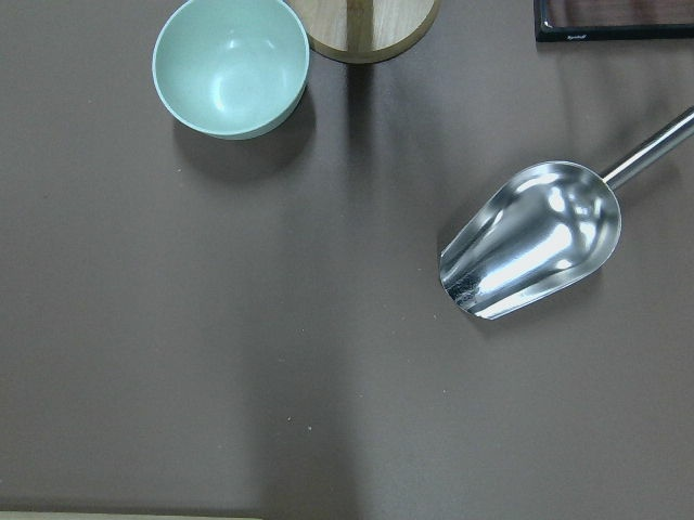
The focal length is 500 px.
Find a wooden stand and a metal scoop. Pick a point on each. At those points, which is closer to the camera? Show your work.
Wooden stand: pixel (350, 31), depth ≈ 46.5 cm
Metal scoop: pixel (548, 228), depth ≈ 40.6 cm
Depths: 40.6 < 46.5
Answer: metal scoop
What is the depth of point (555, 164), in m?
0.405
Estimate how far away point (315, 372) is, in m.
0.432
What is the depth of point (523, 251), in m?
0.409
